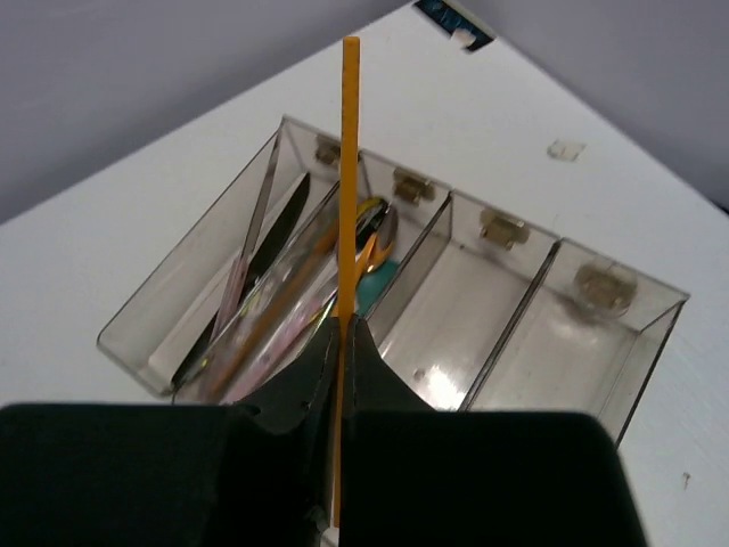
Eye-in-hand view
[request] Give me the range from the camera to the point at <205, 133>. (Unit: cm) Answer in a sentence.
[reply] The point at <205, 133> appears at a camera distance of 46.7 cm.
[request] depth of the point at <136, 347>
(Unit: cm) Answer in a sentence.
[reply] The depth of the point at <136, 347> is 35.0 cm.
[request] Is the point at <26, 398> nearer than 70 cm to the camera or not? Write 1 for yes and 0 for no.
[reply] 1
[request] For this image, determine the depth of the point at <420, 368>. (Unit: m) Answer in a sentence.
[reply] The camera sees the point at <420, 368> at a depth of 0.327 m.
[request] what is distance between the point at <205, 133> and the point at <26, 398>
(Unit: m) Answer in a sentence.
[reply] The Euclidean distance from the point at <205, 133> to the point at <26, 398> measures 0.294 m.
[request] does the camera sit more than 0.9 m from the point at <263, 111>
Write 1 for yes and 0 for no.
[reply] 0
